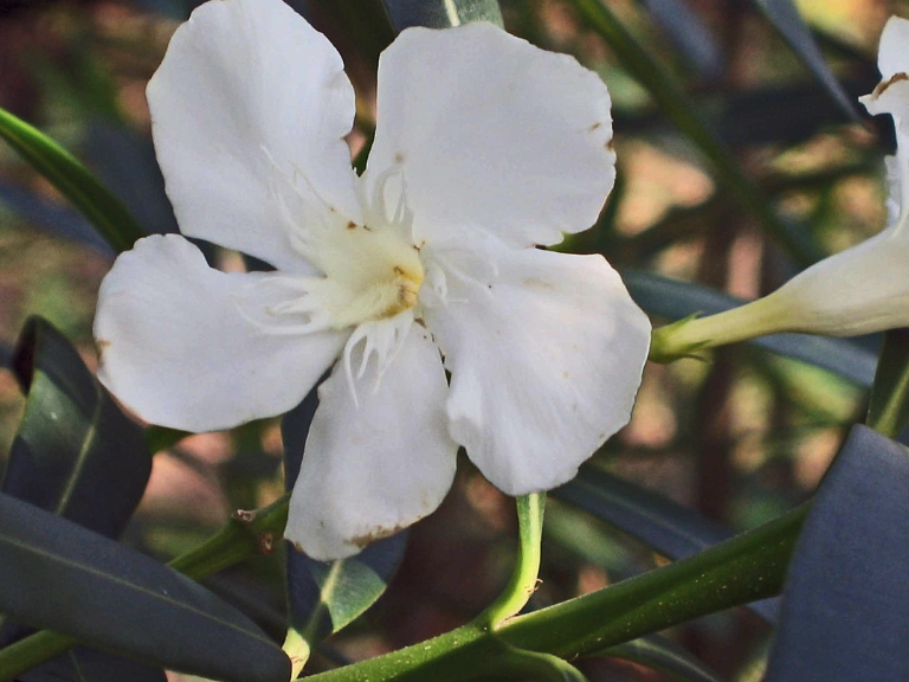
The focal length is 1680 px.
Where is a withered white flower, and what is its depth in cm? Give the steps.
Pixel: (379, 263)
Opposite edges: (152, 97), (611, 433)
Span in pixels = sqrt((611 - 152)**2 + (433 - 97)**2) = 569 px
True span ~ 4.2 cm
Distance = focal length * true span / span in pixels = 1680 * 4.2 / 569 = 12.4 cm
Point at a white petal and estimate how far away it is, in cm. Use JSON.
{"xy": [252, 123], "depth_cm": 12.7}
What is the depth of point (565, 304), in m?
0.121
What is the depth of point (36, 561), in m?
0.114
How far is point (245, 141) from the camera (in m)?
0.129
